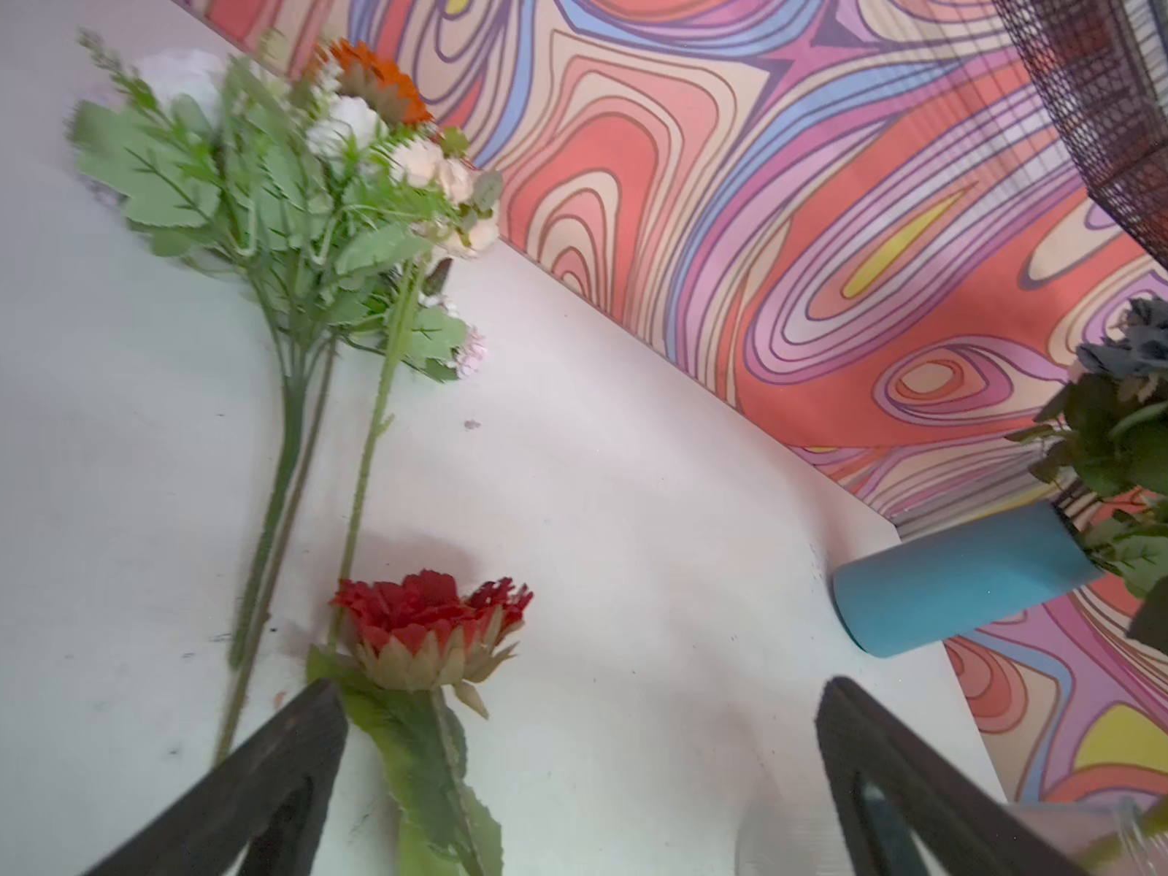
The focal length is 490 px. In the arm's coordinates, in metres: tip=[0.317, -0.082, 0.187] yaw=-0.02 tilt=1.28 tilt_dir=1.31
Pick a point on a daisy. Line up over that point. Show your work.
Daisy: at (432, 621)
Going straight down, the gripper lands at: (302, 813)
Error right in the picture ≈ 0.015 m
Error up in the picture ≈ 0.057 m
Picture right, in the arm's axes = (cos(yaw), sin(yaw)) = (cos(-0.02), sin(-0.02)) = (1.000, -0.020)
Picture up, in the arm's axes = (-sin(yaw), cos(yaw)) = (0.020, 1.000)
Move = error right * picture right + error up * picture up = 0.015 * (1.000, -0.020) + 0.057 * (0.020, 1.000) = (0.016, 0.057) m
Goal = tip + move = (0.317, -0.082) + (0.016, 0.057) = (0.333, -0.025) m
Distance to move = sqrt(0.016^2 + 0.057^2) = 0.059 m
Lined up to begin with (within 0.02 m)? 0.059 >= 0.02, so no
